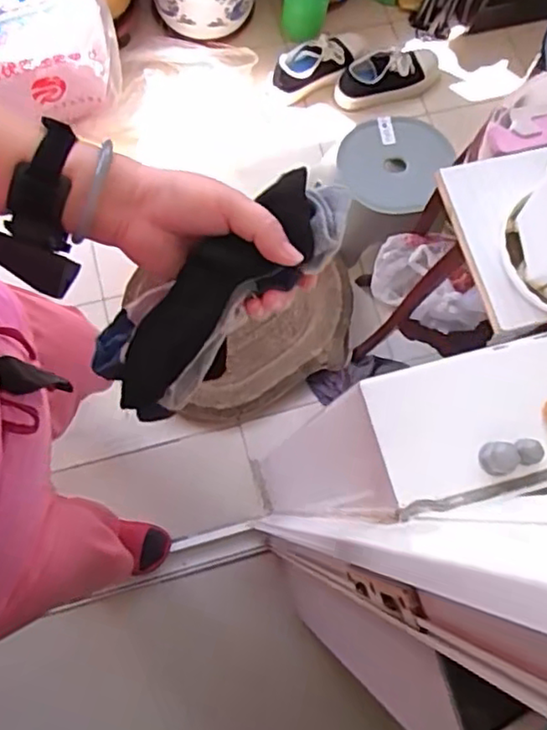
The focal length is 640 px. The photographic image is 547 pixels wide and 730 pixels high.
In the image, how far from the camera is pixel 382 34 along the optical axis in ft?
5.209

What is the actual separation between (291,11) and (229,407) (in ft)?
3.293

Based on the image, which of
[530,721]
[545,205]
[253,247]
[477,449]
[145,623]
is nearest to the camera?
[253,247]

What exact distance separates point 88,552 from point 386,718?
0.649 meters

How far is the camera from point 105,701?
4.132 feet

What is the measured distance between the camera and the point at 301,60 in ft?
4.727

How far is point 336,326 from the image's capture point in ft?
4.516

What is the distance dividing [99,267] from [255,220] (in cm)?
108.9

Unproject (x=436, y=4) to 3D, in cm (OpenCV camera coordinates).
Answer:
(40.4, -89.7, 153.7)

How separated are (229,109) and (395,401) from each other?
125.8 centimetres

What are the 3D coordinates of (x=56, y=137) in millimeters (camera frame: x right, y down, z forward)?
(-140, -147, 393)

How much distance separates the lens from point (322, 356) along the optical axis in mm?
1363

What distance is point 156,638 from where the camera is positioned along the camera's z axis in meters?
1.304

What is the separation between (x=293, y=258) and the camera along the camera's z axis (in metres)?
0.391

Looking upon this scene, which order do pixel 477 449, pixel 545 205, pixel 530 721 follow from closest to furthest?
pixel 530 721
pixel 477 449
pixel 545 205

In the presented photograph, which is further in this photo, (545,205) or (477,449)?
(545,205)

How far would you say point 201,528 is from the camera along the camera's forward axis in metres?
1.330

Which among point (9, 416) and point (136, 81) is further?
point (136, 81)

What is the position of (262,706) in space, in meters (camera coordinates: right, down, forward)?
(-0.024, 0.595, 1.225)

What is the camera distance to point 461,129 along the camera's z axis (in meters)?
1.522

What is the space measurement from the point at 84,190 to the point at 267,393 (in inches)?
37.86

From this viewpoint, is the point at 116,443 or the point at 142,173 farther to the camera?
the point at 116,443

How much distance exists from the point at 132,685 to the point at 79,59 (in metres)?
1.254
